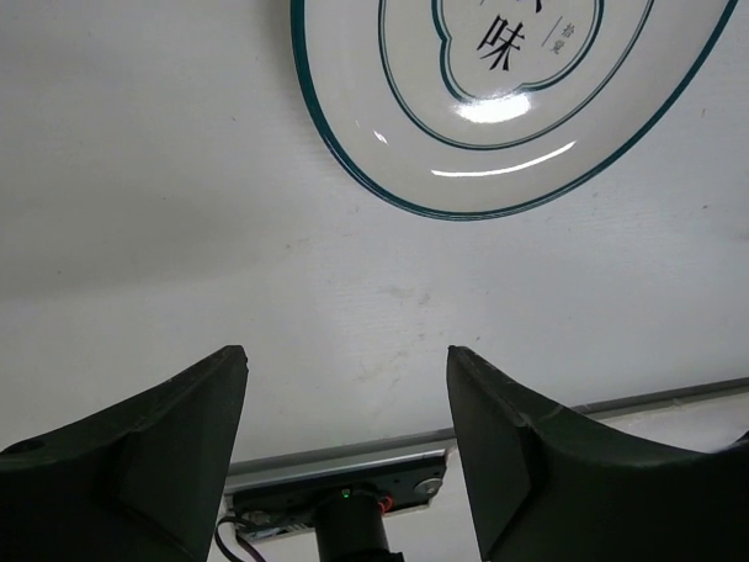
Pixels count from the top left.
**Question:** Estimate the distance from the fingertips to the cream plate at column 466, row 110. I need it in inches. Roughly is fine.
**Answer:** about 5 inches

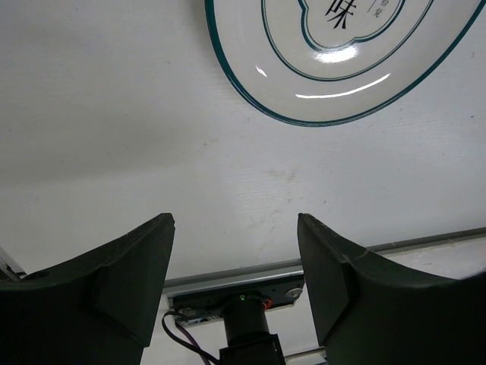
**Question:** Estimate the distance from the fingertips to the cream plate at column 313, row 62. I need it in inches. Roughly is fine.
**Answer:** about 5 inches

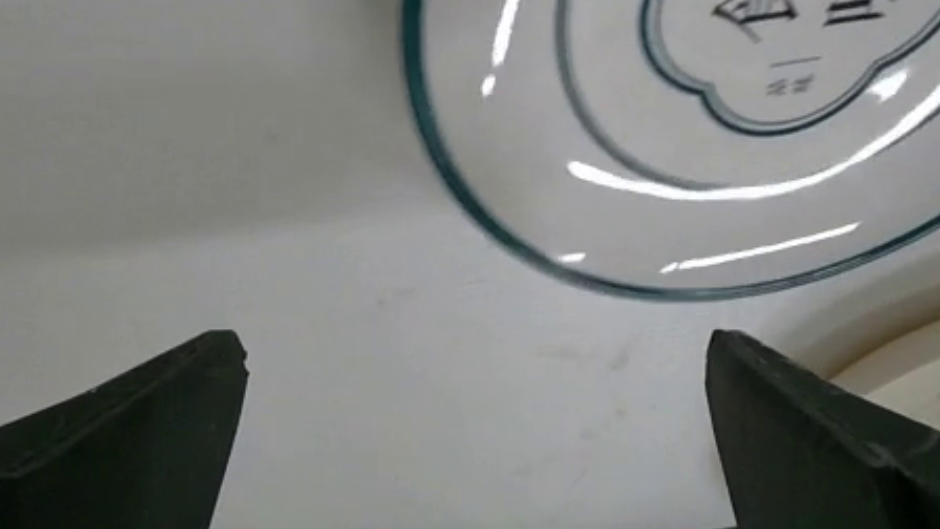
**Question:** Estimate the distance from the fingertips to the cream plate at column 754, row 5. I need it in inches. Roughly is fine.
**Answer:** about 4 inches

